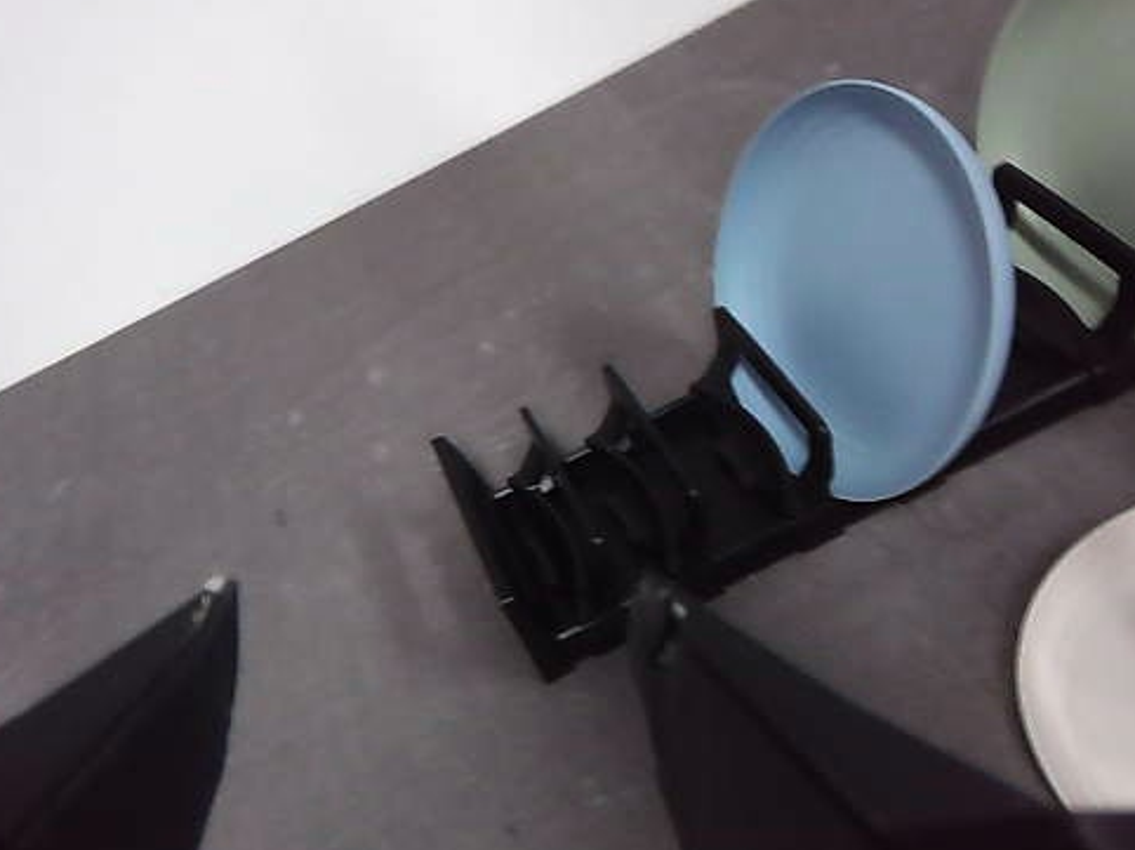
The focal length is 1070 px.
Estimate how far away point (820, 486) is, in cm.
53.4
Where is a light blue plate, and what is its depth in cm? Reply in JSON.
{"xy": [860, 260], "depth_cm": 52.7}
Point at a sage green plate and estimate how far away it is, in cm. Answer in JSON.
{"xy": [1074, 102], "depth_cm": 55.3}
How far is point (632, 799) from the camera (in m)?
0.502
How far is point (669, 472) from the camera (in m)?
0.532
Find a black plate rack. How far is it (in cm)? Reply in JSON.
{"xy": [658, 519], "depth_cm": 56.7}
